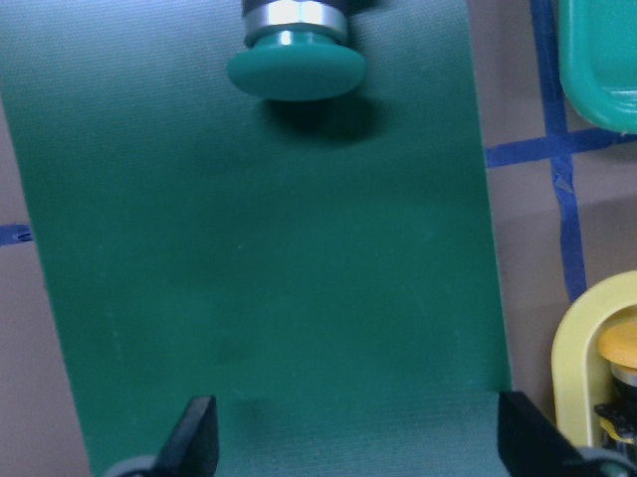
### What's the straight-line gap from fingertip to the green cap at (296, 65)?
The fingertips are 11.2 cm from the green cap at (296, 65).

